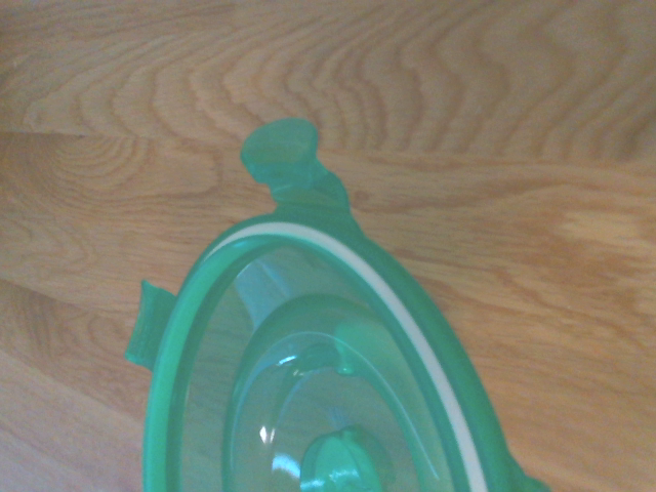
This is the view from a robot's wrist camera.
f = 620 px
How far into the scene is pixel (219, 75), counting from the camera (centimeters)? About 32.5cm.
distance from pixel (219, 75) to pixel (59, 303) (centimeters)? About 20.1cm.
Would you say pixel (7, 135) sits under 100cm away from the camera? Yes.
